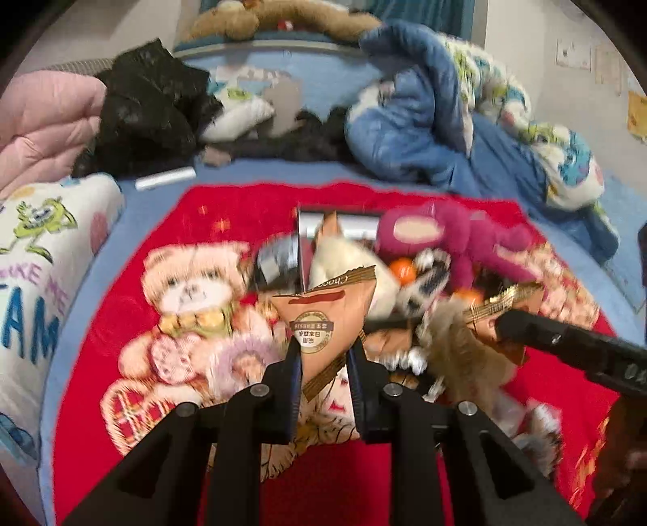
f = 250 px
[request] How far is point [446, 398] from where the picture was taken, in centimetres?
[reply] 17.8
[request] Find a brown snack packet and give the pixel.
[reply] [324, 316]
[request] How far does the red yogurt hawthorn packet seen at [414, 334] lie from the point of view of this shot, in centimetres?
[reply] no red yogurt hawthorn packet in view
[request] With point [417, 77] as zero, what's the depth of point [293, 130], in centimetres?
[reply] 28.1
